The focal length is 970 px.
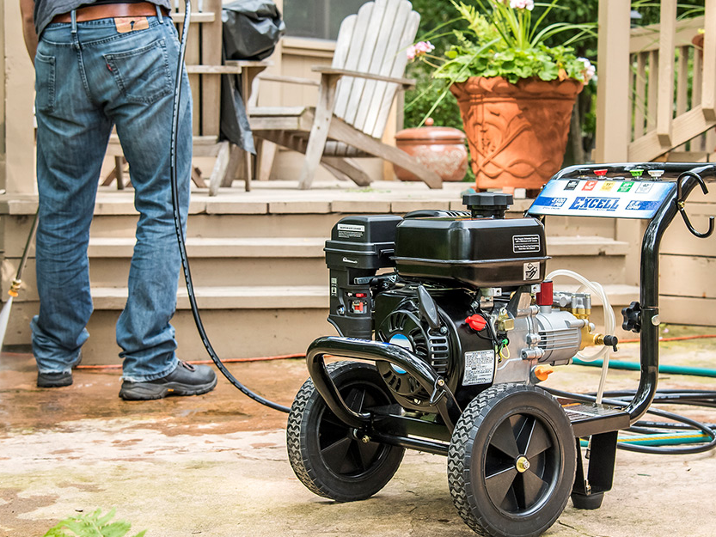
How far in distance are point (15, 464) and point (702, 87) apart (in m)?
3.22

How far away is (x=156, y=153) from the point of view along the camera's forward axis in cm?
297

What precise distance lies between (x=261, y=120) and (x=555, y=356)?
11.5 ft

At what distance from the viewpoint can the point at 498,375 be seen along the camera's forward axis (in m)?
2.00

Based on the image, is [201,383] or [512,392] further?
[201,383]

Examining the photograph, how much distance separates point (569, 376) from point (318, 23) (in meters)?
4.72

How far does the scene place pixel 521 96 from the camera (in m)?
4.11

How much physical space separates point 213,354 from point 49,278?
87 centimetres

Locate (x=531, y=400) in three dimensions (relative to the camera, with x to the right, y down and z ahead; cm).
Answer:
(33, 25, 186)

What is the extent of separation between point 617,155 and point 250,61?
73.2 inches

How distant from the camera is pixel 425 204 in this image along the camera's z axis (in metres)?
4.04

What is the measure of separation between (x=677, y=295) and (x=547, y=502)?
275 cm

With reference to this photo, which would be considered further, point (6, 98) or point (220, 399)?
point (6, 98)

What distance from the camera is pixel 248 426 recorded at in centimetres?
272

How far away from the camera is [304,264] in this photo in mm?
3869

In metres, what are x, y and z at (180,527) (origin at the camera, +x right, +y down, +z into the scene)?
(-0.35, 0.51, 1.89)

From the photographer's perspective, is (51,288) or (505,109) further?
(505,109)

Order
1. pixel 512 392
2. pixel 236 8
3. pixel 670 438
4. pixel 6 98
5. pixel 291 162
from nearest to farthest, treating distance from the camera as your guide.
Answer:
pixel 512 392 → pixel 670 438 → pixel 6 98 → pixel 236 8 → pixel 291 162

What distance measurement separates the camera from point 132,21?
2.88m

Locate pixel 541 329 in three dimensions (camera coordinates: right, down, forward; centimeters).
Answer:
(39, 13, 204)

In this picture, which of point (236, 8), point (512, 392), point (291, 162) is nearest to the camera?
point (512, 392)

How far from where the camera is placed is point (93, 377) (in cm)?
337

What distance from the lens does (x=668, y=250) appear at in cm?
440
